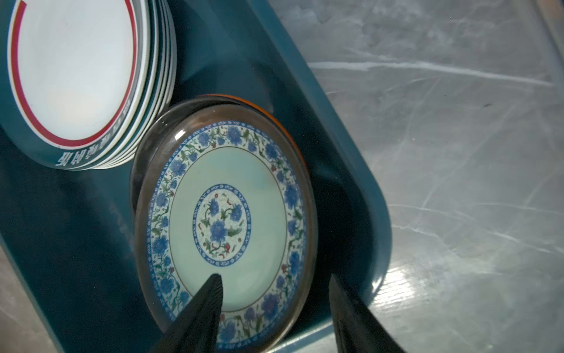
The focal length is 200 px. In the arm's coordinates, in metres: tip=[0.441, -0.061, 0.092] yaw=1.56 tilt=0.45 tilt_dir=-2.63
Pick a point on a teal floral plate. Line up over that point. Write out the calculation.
Teal floral plate: at (226, 217)
Where the gripper would land: (286, 261)
Error right in the image ≈ -0.048 m
Error up in the image ≈ 0.015 m
Image right, in the arm's axes = (cos(yaw), sin(yaw)) = (cos(1.56), sin(1.56)) = (0.011, 1.000)
Image up, in the arm's axes = (-sin(yaw), cos(yaw)) = (-1.000, 0.011)
Move = error right × image right + error up × image up = -0.048 × (0.011, 1.000) + 0.015 × (-1.000, 0.011) = (-0.016, -0.048) m
Target = tip + move = (0.441, -0.061) + (-0.016, -0.048) = (0.425, -0.109) m
Distance to move = √((-0.016)² + (-0.048)²) = 0.051 m
Lined up before moving (within 0.02 m)? 0.051 ≥ 0.02, so no
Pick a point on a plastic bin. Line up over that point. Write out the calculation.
Plastic bin: at (65, 215)
Where the gripper would land: (286, 261)
Error right in the image ≈ -0.215 m
Error up in the image ≈ 0.005 m
Image right, in the arm's axes = (cos(yaw), sin(yaw)) = (cos(1.56), sin(1.56)) = (0.011, 1.000)
Image up, in the arm's axes = (-sin(yaw), cos(yaw)) = (-1.000, 0.011)
Move = error right × image right + error up × image up = -0.215 × (0.011, 1.000) + 0.005 × (-1.000, 0.011) = (-0.007, -0.215) m
Target = tip + move = (0.441, -0.061) + (-0.007, -0.215) = (0.434, -0.276) m
Distance to move = √((-0.007)² + (-0.215)²) = 0.215 m
Lined up before moving (within 0.02 m)? 0.215 ≥ 0.02, so no
